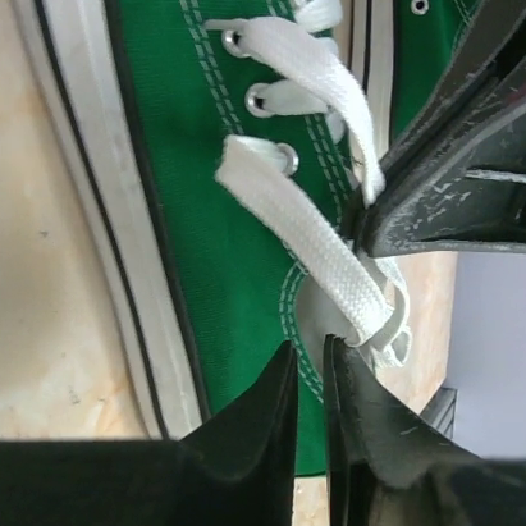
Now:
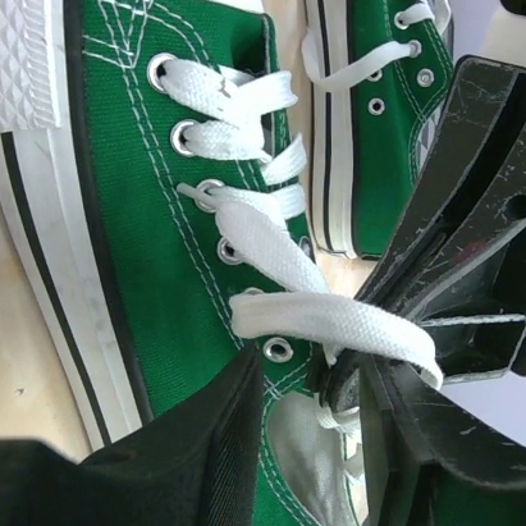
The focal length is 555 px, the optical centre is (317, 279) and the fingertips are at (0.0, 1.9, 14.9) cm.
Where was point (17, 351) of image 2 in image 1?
[38, 189]
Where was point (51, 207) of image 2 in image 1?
[73, 29]
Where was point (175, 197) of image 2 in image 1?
[202, 36]
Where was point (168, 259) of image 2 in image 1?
[194, 103]
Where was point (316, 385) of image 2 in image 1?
[352, 227]
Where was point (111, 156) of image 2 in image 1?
out of view
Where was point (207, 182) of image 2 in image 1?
[237, 21]
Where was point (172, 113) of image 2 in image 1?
out of view
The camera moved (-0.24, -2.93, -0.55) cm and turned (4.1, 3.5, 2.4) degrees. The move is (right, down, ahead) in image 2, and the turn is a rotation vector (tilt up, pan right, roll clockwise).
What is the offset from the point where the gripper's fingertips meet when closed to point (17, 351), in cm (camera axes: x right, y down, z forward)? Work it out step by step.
Match in image 1: (38, 189)
Lens distortion: small
Corrected for the turn = (38, 189) rotated by (-4.1, -3.5, -2.4) degrees = (-6, 240)
Parallax in y = 240 − 351 = -111 px
Pixels from centre = 240 − 279 = -39 px
Depth = (focal length × move down − pixels from centre × move ahead) ÷ parallax = (555 × (-2.93) − (-39) × (-0.55)) ÷ (-111) = (-1626.15 − 21.45) ÷ (-111) = -1647.6 ÷ (-111) = 14.8 cm
Right of the camera = (x − centre x) × depth ÷ focal length = (17 − 317) × 14.8 ÷ 555 = -8.0 cm
Down from the camera = (y − centre y) × depth ÷ focal length = (351 − 279) × 14.8 ÷ 555 = 1.9 cm
Offset = (right, down, depth) − fingertips = (-8.0, 1.9, 14.8) − (0.0, 1.9, 14.9) = (-8.0, 0.0, -0.1) cm
Is that point where the fingertips would close? no
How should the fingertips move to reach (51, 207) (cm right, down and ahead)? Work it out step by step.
Match in image 1: (73, 29)
Lens distortion: small
Corrected for the turn = (73, 29) rotated by (-4.1, -3.5, -2.4) degrees = (30, 80)
Parallax in y = 80 − 207 = -127 px
Pixels from centre = 80 − 279 = -199 px
Depth = (focal length × move down − pixels from centre × move ahead) ÷ parallax = (555 × (-2.93) − (-199) × (-0.55)) ÷ (-127) = (-1626.15 − 109.45) ÷ (-127) = -1735.6 ÷ (-127) = 13.7 cm
Right of the camera = (x − centre x) × depth ÷ focal length = (51 − 317) × 13.7 ÷ 555 = -6.6 cm
Down from the camera = (y − centre y) × depth ÷ focal length = (207 − 279) × 13.7 ÷ 555 = -1.8 cm
Offset = (right, down, depth) − fingertips = (-6.6, -1.8, 13.7) − (0.0, 1.9, 14.9) = (-6.6, -3.7, -1.2) cm
Is that point where the fingertips would close? no
